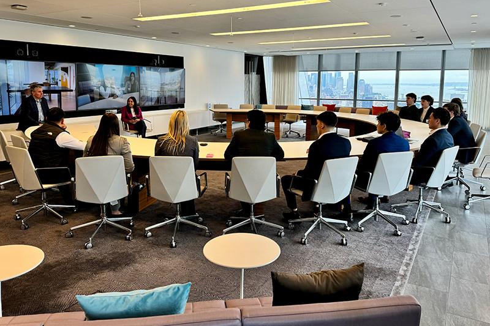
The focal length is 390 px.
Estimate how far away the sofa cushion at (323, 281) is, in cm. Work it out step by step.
Opposite edges: (272, 288), (363, 280)
Real size: about 38.6 cm
Size in pixels = sqrt((363 - 272)^2 + (288 - 280)^2) = 91 px
Distance from the camera = focal length * real size / size in pixels = 390 * 38.6 / 91 = 165.4 cm
